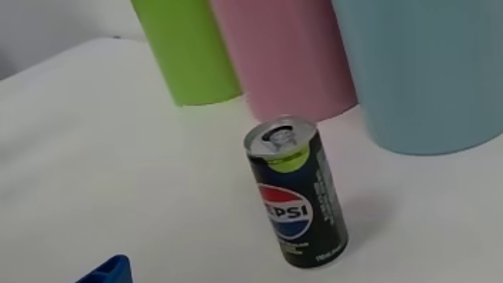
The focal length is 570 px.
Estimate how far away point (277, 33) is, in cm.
56.8
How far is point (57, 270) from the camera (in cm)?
48.3
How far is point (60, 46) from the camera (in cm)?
128.1
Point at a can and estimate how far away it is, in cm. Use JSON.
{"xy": [292, 170], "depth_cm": 37.2}
